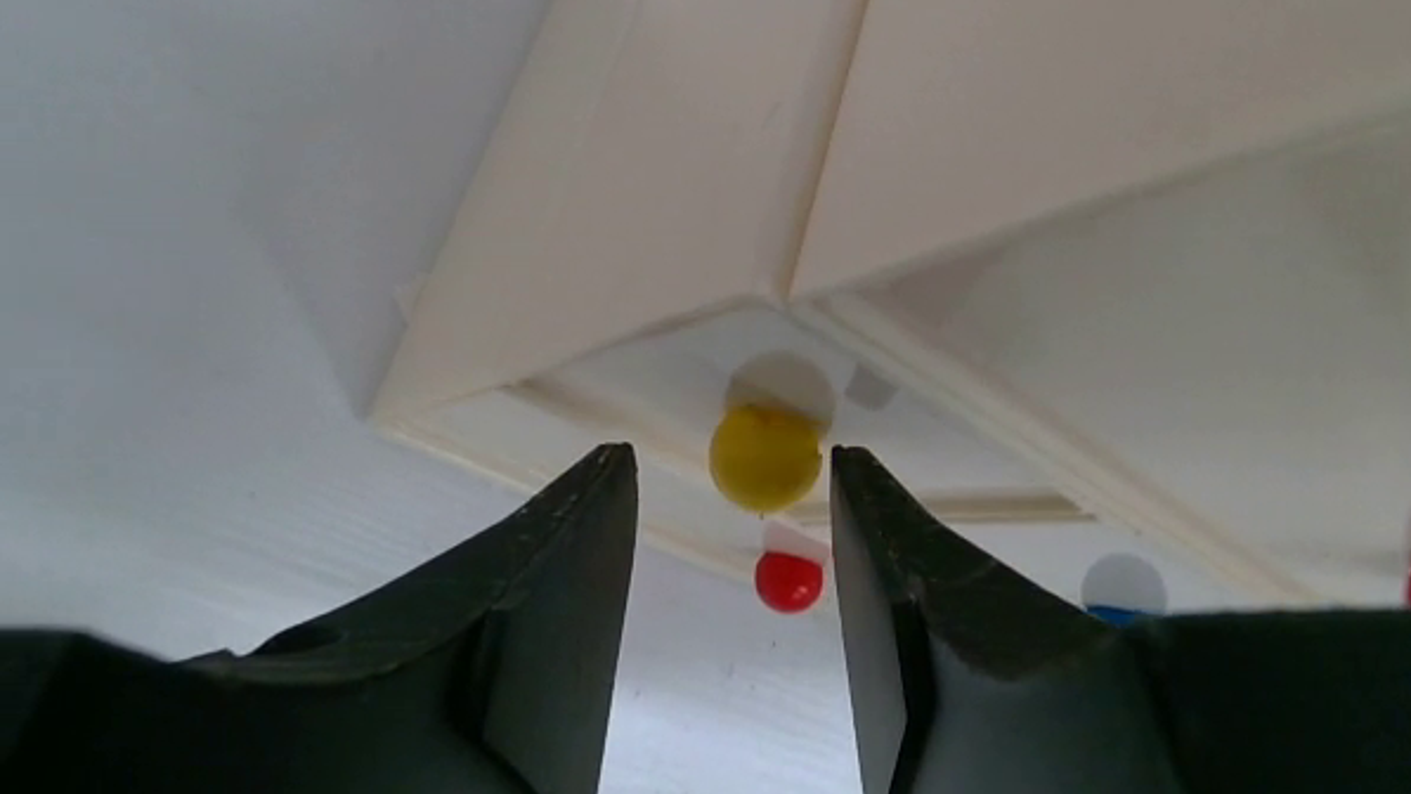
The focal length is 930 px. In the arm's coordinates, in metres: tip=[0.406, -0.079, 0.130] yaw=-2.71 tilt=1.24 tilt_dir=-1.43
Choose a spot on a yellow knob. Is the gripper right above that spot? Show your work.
Yellow knob: at (766, 457)
Where the gripper would land: (726, 463)
Error right in the image ≈ 0.005 m
Error up in the image ≈ 0.001 m
Image right, in the arm's axes = (cos(yaw), sin(yaw)) = (cos(-2.71), sin(-2.71)) = (-0.908, -0.418)
Image up, in the arm's axes = (-sin(yaw), cos(yaw)) = (0.418, -0.908)
Move = error right × image right + error up × image up = 0.005 × (-0.908, -0.418) + 0.001 × (0.418, -0.908) = (-0.004, -0.003) m
Target = tip + move = (0.406, -0.079) + (-0.004, -0.003) = (0.402, -0.082) m
Distance to move = √((-0.004)² + (-0.003)²) = 0.005 m
Lined up (within 0.02 m)? 0.005 < 0.02, so yes
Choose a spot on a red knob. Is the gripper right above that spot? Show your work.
Red knob: at (790, 582)
Where the gripper would land: (726, 463)
Error right in the image ≈ 0.079 m
Error up in the image ≈ -0.018 m
Image right, in the arm's axes = (cos(yaw), sin(yaw)) = (cos(-2.71), sin(-2.71)) = (-0.908, -0.418)
Image up, in the arm's axes = (-sin(yaw), cos(yaw)) = (0.418, -0.908)
Move = error right × image right + error up × image up = 0.079 × (-0.908, -0.418) + (-0.018) × (0.418, -0.908) = (-0.079, -0.017) m
Target = tip + move = (0.406, -0.079) + (-0.079, -0.017) = (0.327, -0.096) m
Distance to move = √((-0.079)² + (-0.017)²) = 0.081 m
Lined up (within 0.02 m)? 0.081 ≥ 0.02, so no
